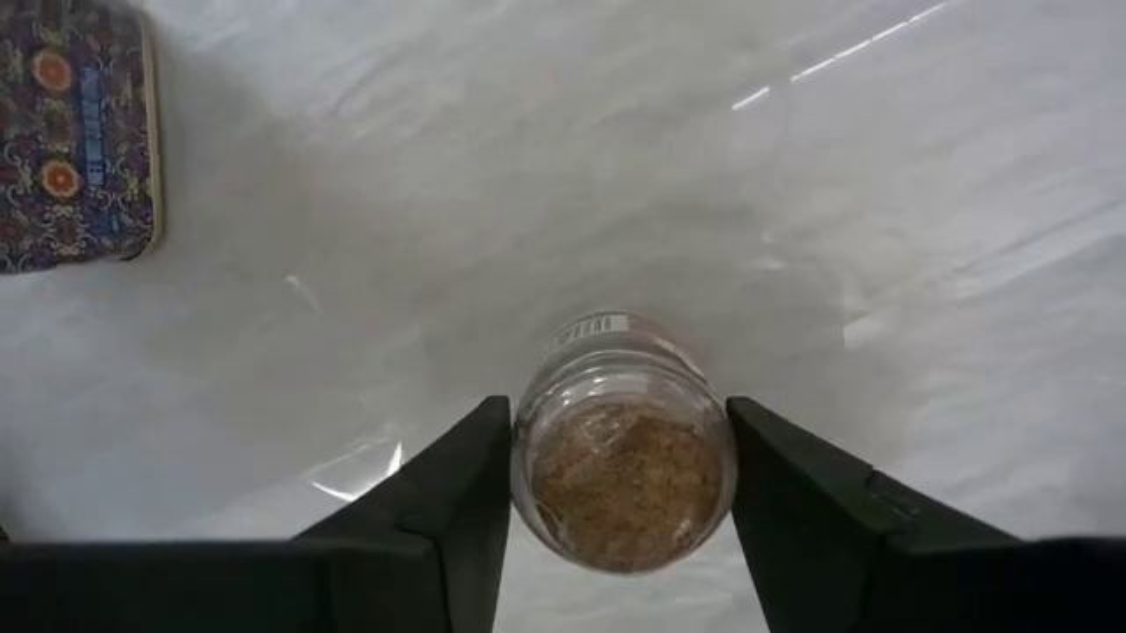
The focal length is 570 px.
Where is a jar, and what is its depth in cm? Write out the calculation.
Position in the image: (623, 442)
Edges: (514, 434), (735, 451)
Apparent span = sqrt((735 - 514)^2 + (451 - 434)^2) = 222 px
Physical span ≈ 3.6 cm
Depth = focal length * physical span / apparent span = 570 * 3.6 / 222 = 9.2 cm
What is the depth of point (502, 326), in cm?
15.2
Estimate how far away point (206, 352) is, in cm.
15.8
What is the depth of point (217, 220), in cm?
15.2
